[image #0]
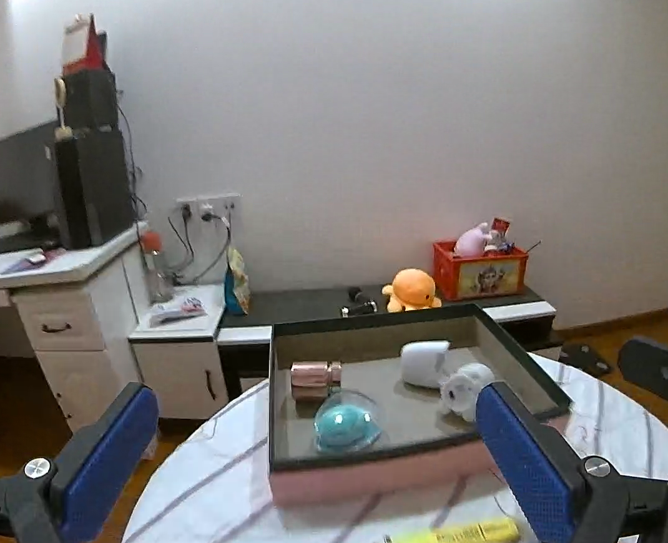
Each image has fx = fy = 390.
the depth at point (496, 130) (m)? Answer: It's roughly 1.36 m from the lens.
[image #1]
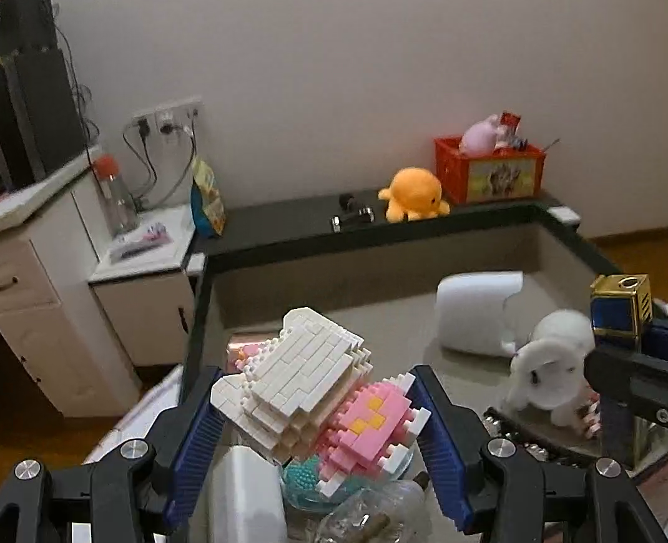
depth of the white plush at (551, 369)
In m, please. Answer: The white plush at (551, 369) sits about 0.17 m away.
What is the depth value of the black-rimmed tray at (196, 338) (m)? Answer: I'd say 0.21 m.
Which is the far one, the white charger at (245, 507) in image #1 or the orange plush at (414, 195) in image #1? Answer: That's the orange plush.
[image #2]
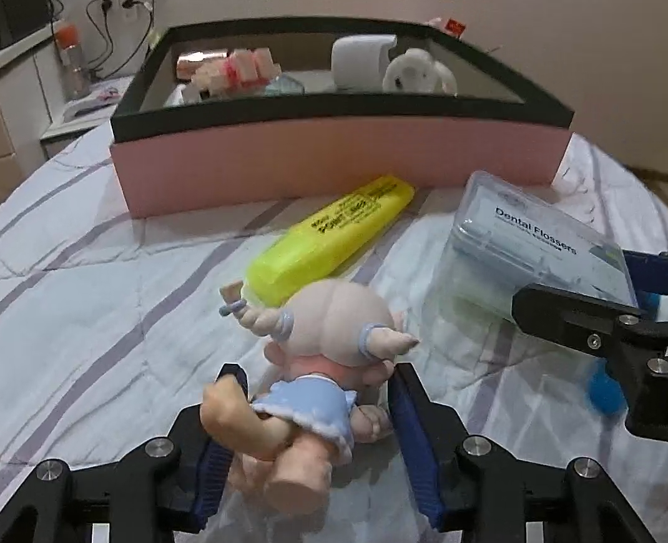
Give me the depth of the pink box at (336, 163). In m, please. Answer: I'd estimate 0.19 m.
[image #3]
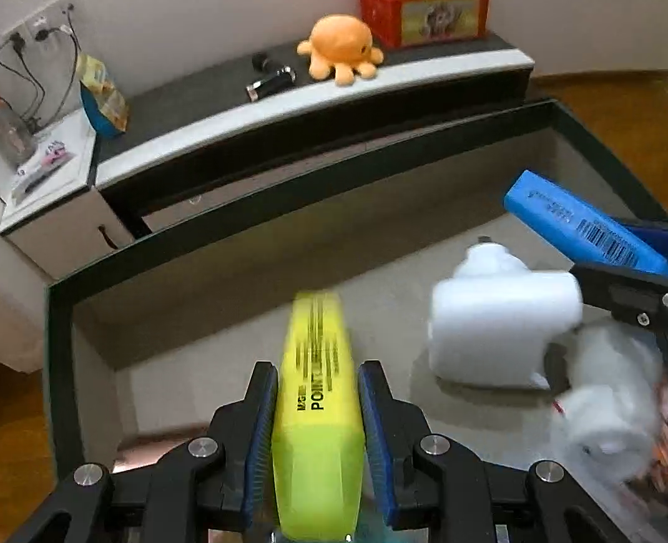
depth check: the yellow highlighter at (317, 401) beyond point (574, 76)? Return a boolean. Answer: false
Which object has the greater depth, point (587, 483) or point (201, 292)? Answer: Point (201, 292), I'd say.
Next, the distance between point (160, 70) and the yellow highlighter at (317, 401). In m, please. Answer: About 1.11 m.
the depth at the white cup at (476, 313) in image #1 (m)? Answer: About 0.22 m.
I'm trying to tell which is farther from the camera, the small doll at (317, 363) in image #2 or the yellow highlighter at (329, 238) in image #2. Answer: The yellow highlighter lies farther out.
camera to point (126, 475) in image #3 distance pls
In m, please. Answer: Roughly 0.07 m from the viewpoint.
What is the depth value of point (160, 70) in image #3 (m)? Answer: That's 0.90 m.
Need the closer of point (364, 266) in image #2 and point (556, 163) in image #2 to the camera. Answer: Looks like point (364, 266) in image #2.
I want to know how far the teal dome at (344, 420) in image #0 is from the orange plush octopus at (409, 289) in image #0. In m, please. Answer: Close to 0.92 m.
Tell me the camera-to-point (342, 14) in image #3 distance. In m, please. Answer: Roughly 0.95 m from the viewpoint.
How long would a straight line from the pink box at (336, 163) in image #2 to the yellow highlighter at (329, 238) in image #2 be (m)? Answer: I'd say 0.05 m.
